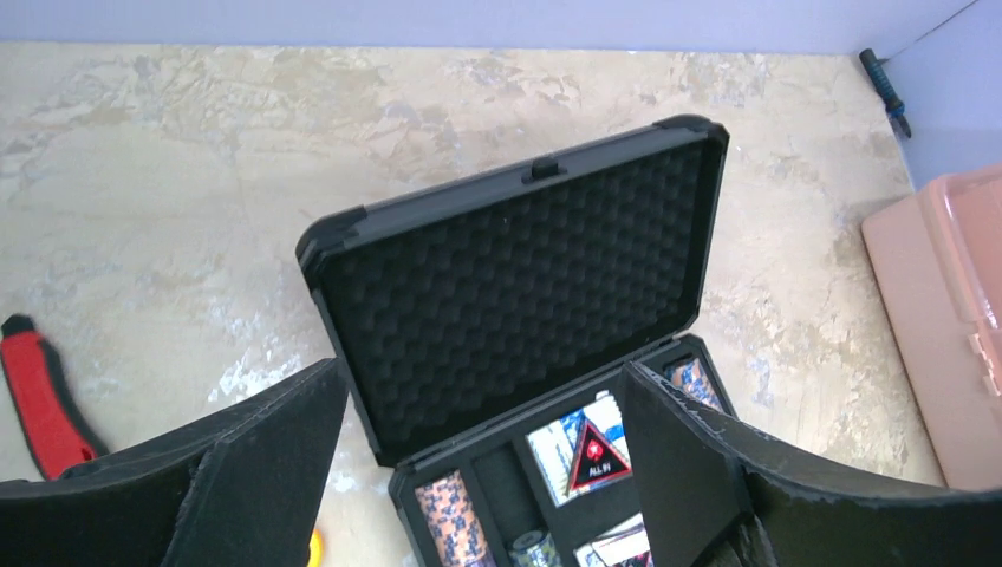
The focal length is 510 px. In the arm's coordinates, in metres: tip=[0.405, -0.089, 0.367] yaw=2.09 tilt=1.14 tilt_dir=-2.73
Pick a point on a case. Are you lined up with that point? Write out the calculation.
Case: pixel (502, 282)
Where the gripper would land if it went straight down: (410, 413)
Offset right in the picture ≈ 0.060 m
Offset up in the picture ≈ 0.097 m
Picture right, in the arm's axes = (cos(yaw), sin(yaw)) = (cos(2.09), sin(2.09)) = (-0.496, 0.868)
Picture up, in the arm's axes = (-sin(yaw), cos(yaw)) = (-0.868, -0.496)
Move = offset right × picture right + offset up × picture up = 0.060 × (-0.496, 0.868) + 0.097 × (-0.868, -0.496) = (-0.114, 0.004) m
Target = tip + move = (0.405, -0.089) + (-0.114, 0.004) = (0.291, -0.085) m
Length of the move = √((-0.114)² + 0.004²) = 0.114 m
Lined up (within 0.02 m)? 0.114 ≥ 0.02, so no
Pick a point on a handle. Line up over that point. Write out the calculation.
Handle: pixel (64, 443)
Where the gripper would land if it went straight down: (410, 413)
Offset right in the picture ≈ -0.257 m
Offset up in the picture ≈ -0.027 m
Picture right, in the arm's axes = (cos(yaw), sin(yaw)) = (cos(2.09), sin(2.09)) = (-0.496, 0.868)
Picture up, in the arm's axes = (-sin(yaw), cos(yaw)) = (-0.868, -0.496)
Move = offset right × picture right + offset up × picture up = -0.257 × (-0.496, 0.868) + (-0.027) × (-0.868, -0.496) = (0.151, -0.210) m
Target = tip + move = (0.405, -0.089) + (0.151, -0.210) = (0.556, -0.299) m
Length of the move = √(0.151² + (-0.210)²) = 0.259 m
Lined up already (within 0.02 m)? 0.259 ≥ 0.02, so no
